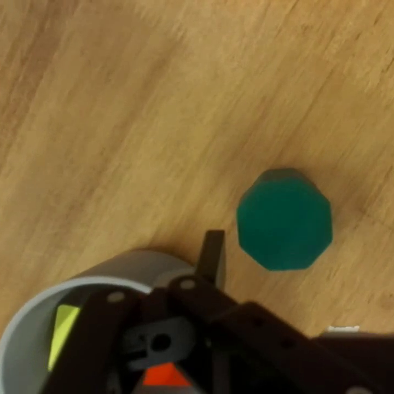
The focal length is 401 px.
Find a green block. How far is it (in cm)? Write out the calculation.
Position in the image: (284, 224)
Edge pixels: (247, 189), (321, 254)
Span in the image = sqrt((321 - 247)**2 + (254 - 189)**2) = 98 px
Actual span ~ 3.9 cm
Distance from the camera = focal length * actual span / span in the image = 401 * 3.9 / 98 = 16.0 cm
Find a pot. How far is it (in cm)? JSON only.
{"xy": [135, 264], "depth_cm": 17.1}
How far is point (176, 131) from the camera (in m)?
0.192
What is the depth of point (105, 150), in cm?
19.5
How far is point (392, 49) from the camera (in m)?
0.181
